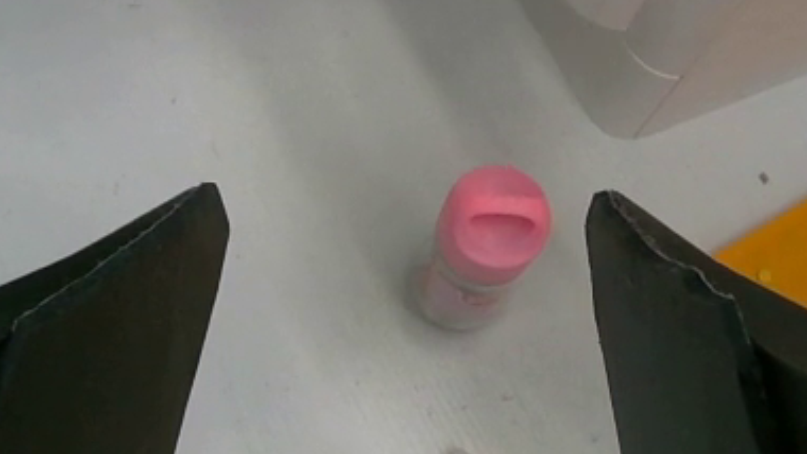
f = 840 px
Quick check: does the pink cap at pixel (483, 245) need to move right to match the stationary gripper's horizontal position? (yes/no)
no
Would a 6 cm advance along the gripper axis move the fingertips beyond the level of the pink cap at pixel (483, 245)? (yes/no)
no
